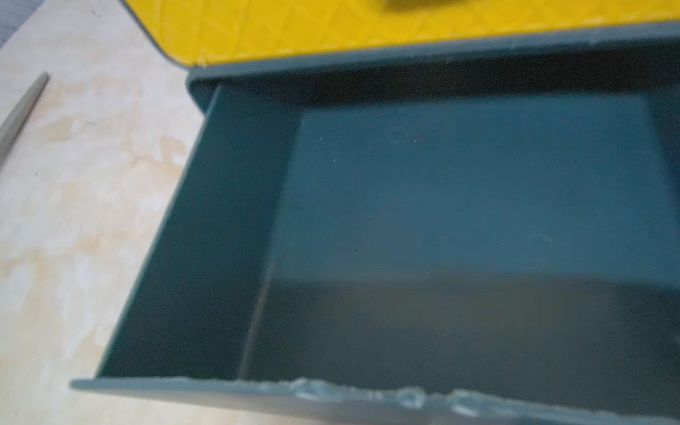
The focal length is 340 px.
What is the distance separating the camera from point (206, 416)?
0.14 meters

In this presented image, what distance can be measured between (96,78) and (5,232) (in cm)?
13.5

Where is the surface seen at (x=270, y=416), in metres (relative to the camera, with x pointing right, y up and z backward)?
(-0.028, -0.078, -0.134)

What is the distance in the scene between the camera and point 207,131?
0.453ft

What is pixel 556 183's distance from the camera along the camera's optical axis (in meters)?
0.14

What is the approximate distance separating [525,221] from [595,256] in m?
0.03

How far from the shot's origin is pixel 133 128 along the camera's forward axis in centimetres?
27.1

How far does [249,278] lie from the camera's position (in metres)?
0.15

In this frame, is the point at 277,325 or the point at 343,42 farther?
the point at 277,325

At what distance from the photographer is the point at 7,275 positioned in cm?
22.8

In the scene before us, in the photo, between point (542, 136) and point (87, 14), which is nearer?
point (542, 136)

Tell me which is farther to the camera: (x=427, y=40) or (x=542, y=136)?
(x=542, y=136)

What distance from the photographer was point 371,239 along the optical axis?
0.494 feet

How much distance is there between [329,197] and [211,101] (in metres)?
0.06

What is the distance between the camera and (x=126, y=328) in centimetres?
10.3

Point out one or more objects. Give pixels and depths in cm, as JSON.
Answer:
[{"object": "grey fork", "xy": [3, 141], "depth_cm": 29.9}]

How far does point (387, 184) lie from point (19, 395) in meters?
0.21

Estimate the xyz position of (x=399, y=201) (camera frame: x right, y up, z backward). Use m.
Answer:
(0.028, 0.004, -0.155)
